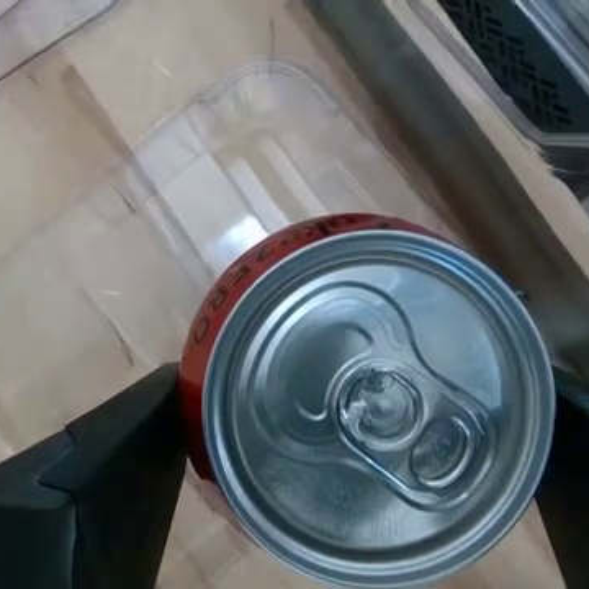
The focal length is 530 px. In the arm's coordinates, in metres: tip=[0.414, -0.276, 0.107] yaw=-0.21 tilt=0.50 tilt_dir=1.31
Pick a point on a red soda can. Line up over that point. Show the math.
Red soda can: at (370, 416)
Going straight down, the gripper lands at: (341, 388)
Offset right in the image ≈ 0.002 m
Offset up in the image ≈ -0.004 m
Image right, in the arm's axes = (cos(yaw), sin(yaw)) = (cos(-0.21), sin(-0.21)) = (0.978, -0.208)
Image up, in the arm's axes = (-sin(yaw), cos(yaw)) = (0.208, 0.978)
Move = offset right × image right + offset up × image up = 0.002 × (0.978, -0.208) + (-0.004) × (0.208, 0.978) = (0.001, -0.004) m
Goal = tip + move = (0.414, -0.276) + (0.001, -0.004) = (0.415, -0.280) m
Distance to move = √(0.001² + (-0.004)²) = 0.004 m
Lined up before moving (within 0.02 m)? 0.004 < 0.02, so yes
